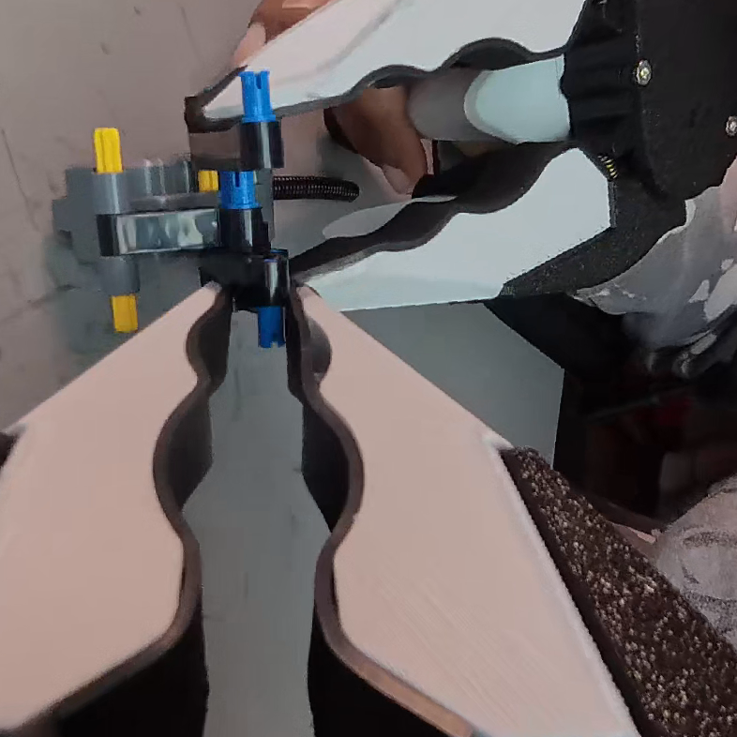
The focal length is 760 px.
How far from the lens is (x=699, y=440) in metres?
0.747

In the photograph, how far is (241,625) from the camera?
7.69 inches

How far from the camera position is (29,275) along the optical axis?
0.560 ft

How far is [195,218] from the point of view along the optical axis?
143 millimetres

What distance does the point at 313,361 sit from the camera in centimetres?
11.5

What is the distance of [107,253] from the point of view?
5.57 inches

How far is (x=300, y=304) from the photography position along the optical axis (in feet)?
0.414
